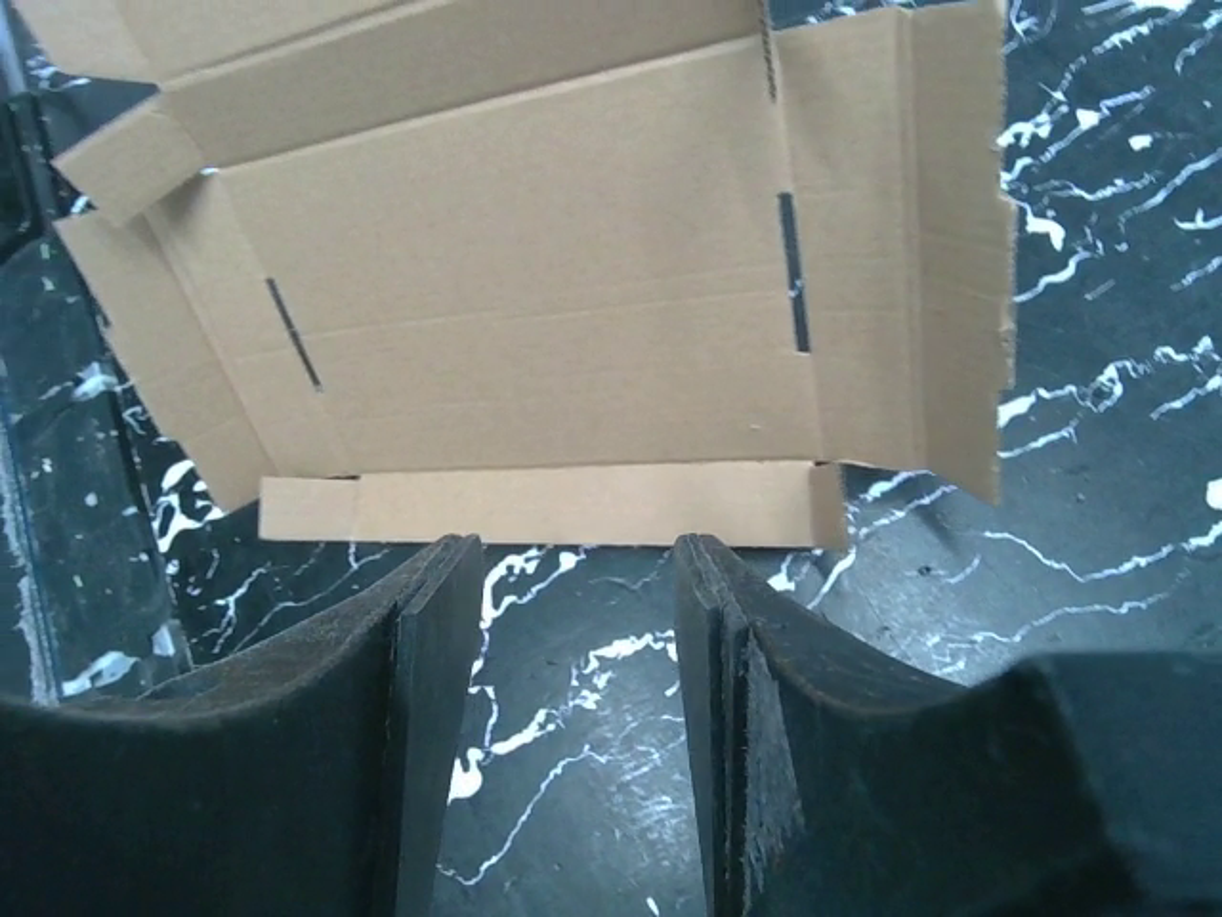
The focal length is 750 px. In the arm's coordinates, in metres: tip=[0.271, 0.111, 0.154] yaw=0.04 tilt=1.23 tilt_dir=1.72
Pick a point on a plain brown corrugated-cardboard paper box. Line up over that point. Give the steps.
Plain brown corrugated-cardboard paper box: pixel (464, 287)
Going straight down, the gripper lands at: (689, 630)
Error right in the picture ≈ -0.061 m
Error up in the picture ≈ 0.110 m
Picture right, in the arm's axes = (cos(yaw), sin(yaw)) = (cos(0.04), sin(0.04)) = (0.999, 0.040)
Picture up, in the arm's axes = (-sin(yaw), cos(yaw)) = (-0.040, 0.999)
Move = error right * picture right + error up * picture up = -0.061 * (0.999, 0.040) + 0.110 * (-0.040, 0.999) = (-0.065, 0.107) m
Target = tip + move = (0.271, 0.111) + (-0.065, 0.107) = (0.206, 0.218) m
Length of the move = sqrt((-0.065)^2 + 0.107^2) = 0.125 m
Lined up already (within 0.02 m)? 0.125 >= 0.02, so no
